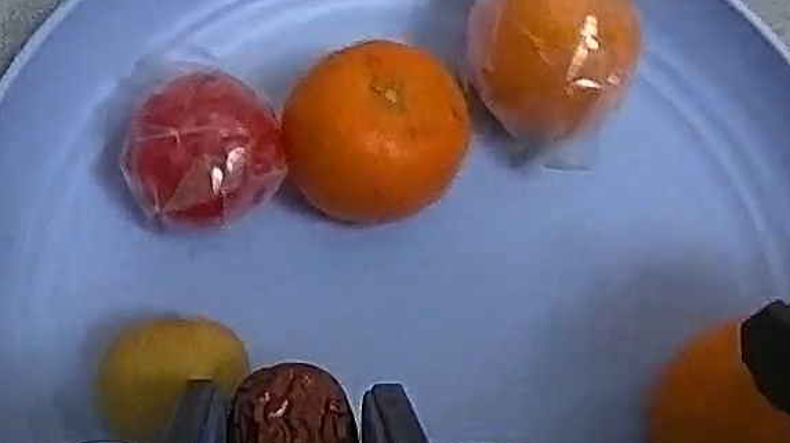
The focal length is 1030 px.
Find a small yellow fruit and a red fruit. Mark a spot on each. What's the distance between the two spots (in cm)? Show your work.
Small yellow fruit: pixel (134, 360), depth ≈ 17.7 cm
Red fruit: pixel (203, 149), depth ≈ 19.1 cm
Difference across the image ≈ 3.9 cm
Depth difference = 19.1 − 17.7 = 1.4 cm
Total distance = √(difference across the image² + depth difference²) = √(3.9² + 1.4²) = 4.1 cm
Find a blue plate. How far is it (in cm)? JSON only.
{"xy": [525, 305], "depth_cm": 20.5}
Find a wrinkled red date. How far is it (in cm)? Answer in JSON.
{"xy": [296, 442], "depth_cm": 13.0}
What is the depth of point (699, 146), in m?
0.22
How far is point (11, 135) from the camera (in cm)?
19.2
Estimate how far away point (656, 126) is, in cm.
22.0
